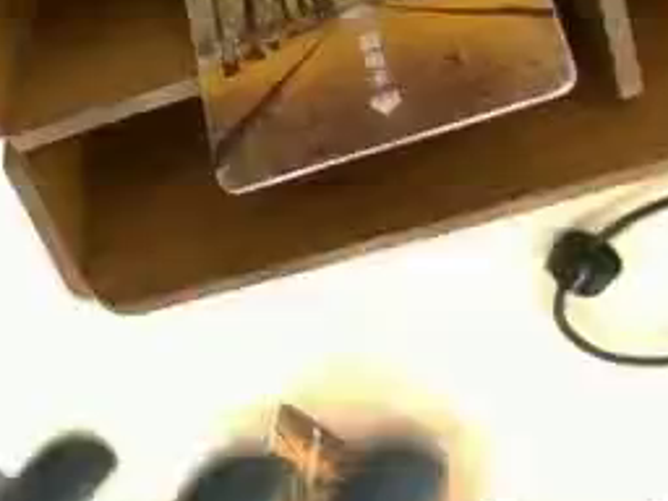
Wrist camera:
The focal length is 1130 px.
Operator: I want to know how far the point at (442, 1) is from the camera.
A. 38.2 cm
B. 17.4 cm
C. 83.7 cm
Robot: B. 17.4 cm
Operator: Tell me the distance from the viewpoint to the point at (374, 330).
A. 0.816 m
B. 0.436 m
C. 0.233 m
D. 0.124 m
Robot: B. 0.436 m
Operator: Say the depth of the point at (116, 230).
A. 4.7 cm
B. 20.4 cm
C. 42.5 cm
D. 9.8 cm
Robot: B. 20.4 cm
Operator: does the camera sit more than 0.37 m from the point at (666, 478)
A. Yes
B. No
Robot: A. Yes
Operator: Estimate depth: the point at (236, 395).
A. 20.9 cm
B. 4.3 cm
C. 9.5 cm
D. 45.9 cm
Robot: D. 45.9 cm
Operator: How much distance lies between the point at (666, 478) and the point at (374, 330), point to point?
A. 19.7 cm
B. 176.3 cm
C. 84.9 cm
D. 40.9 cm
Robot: A. 19.7 cm
